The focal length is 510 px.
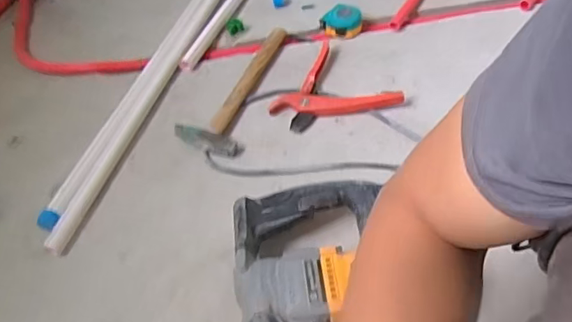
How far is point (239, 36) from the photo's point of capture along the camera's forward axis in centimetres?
101.8

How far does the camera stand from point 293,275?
1.830 feet

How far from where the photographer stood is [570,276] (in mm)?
168

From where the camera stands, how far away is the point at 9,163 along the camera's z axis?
0.847 m

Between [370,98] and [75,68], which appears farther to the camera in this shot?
[75,68]

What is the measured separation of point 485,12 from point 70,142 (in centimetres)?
79.4

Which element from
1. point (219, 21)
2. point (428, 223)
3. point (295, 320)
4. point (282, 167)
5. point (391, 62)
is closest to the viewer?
point (428, 223)

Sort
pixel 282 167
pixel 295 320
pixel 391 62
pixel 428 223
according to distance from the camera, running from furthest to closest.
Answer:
pixel 391 62, pixel 282 167, pixel 295 320, pixel 428 223

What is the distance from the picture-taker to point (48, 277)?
2.209 feet

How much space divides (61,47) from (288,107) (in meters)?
0.552

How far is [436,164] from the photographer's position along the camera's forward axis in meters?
0.324

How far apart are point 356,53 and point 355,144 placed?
0.215 meters

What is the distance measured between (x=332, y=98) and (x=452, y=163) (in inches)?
20.91

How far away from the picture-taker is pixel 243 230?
23.82 inches

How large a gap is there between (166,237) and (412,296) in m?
0.482

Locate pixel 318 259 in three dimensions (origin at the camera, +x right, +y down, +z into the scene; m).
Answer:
(0.037, 0.109, 0.559)

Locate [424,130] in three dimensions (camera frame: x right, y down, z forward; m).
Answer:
(0.214, -0.047, 0.776)

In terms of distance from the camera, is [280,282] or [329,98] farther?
[329,98]

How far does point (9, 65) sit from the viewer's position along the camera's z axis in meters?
1.002

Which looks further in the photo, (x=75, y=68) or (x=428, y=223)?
(x=75, y=68)

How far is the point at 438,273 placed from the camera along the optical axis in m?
0.313

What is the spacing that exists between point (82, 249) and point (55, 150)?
24.0 cm

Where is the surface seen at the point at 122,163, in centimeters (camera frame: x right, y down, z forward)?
(-25.8, 0.4, 81.0)
